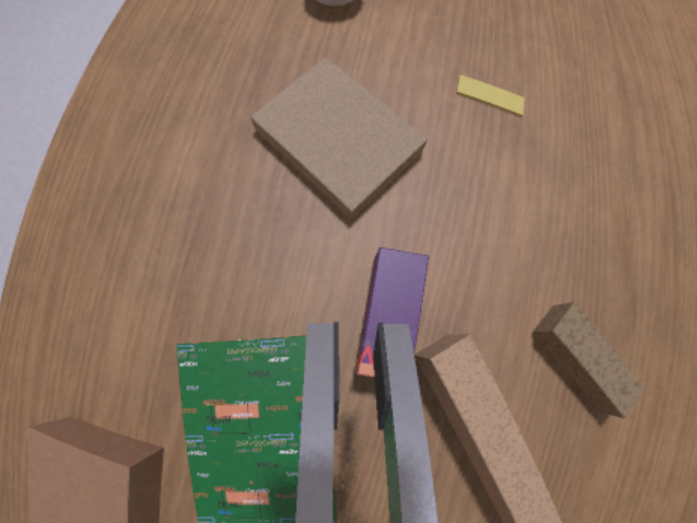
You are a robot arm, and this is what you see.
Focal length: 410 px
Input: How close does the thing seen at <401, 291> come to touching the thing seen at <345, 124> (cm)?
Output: 3.4
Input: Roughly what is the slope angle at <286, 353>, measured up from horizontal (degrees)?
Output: 0
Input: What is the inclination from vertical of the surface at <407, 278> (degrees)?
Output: 90
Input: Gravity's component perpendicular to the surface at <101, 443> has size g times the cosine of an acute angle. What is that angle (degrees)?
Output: 90
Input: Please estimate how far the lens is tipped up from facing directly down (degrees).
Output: 10
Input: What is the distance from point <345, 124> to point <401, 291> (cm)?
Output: 13.1
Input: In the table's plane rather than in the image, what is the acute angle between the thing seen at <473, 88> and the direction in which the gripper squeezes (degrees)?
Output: 17
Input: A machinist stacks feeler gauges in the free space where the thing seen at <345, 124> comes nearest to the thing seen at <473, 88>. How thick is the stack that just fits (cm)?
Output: 6.5
